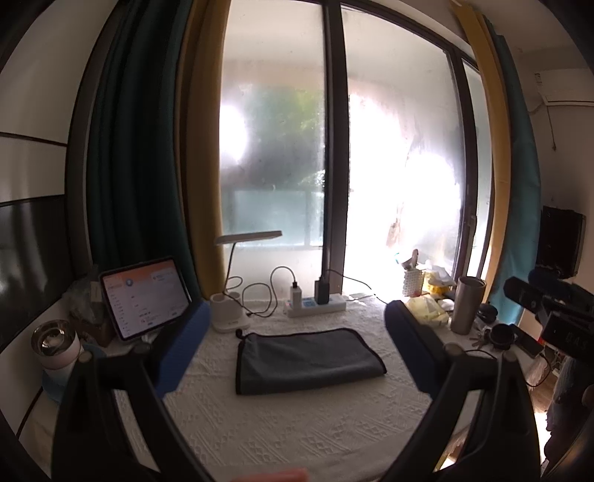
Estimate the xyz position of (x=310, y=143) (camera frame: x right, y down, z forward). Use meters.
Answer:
(0.057, -0.358, 0.785)

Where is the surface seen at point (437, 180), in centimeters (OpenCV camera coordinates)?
(68.7, -29.1, 92.1)

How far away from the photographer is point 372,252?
0.91m

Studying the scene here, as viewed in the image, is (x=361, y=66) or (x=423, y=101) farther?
(x=423, y=101)

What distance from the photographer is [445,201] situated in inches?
37.99

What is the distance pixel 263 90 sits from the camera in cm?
69.9

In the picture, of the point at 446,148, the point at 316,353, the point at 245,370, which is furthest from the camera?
the point at 446,148

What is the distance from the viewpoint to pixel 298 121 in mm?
755

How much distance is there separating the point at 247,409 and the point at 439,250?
1146 millimetres

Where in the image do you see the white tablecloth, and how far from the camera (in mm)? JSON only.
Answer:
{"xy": [297, 419], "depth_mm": 296}

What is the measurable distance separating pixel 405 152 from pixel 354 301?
2.160 ft

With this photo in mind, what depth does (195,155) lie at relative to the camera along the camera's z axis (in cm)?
54.1

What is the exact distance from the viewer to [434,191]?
0.93 meters

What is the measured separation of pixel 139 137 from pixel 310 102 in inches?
23.97

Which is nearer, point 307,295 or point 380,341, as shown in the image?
point 380,341

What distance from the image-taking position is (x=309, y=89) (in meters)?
0.73

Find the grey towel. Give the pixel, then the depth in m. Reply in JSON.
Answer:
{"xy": [308, 360], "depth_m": 0.446}

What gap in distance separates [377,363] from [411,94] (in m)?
1.08

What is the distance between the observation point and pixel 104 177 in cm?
47.2
